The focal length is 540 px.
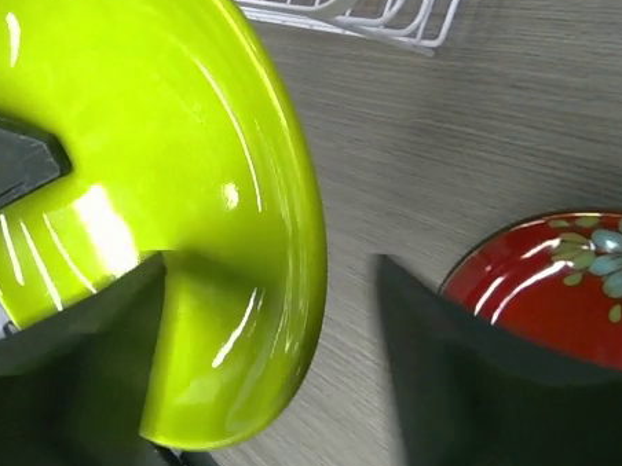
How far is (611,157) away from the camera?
0.809 ft

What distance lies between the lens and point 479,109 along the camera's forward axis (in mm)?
290

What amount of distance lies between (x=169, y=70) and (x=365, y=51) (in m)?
0.242

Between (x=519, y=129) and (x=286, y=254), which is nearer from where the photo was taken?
(x=286, y=254)

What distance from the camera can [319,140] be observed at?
14.40 inches

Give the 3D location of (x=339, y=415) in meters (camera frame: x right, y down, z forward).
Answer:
(0.017, 0.111, 0.336)

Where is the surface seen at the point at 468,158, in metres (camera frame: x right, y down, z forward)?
(0.084, -0.040, 0.292)

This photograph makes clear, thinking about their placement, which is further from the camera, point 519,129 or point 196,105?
point 519,129

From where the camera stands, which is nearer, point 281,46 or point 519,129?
point 519,129

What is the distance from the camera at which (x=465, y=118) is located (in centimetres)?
29.5

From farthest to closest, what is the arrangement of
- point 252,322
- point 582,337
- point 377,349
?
point 377,349 → point 582,337 → point 252,322

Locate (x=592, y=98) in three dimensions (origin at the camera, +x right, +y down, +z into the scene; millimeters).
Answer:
(131, -63, 253)

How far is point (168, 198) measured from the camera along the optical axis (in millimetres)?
145

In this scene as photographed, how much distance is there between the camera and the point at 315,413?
34.9cm

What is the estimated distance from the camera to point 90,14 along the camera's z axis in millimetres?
132

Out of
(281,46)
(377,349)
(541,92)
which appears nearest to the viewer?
(541,92)

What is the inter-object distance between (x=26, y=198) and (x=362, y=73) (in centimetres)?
23.2

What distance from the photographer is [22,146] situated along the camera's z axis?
0.158m

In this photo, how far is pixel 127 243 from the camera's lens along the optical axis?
16.1cm

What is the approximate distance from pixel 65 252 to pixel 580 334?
0.698ft

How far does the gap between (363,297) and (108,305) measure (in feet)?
0.797

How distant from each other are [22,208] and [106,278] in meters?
0.042

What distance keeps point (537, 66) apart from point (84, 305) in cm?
25.1
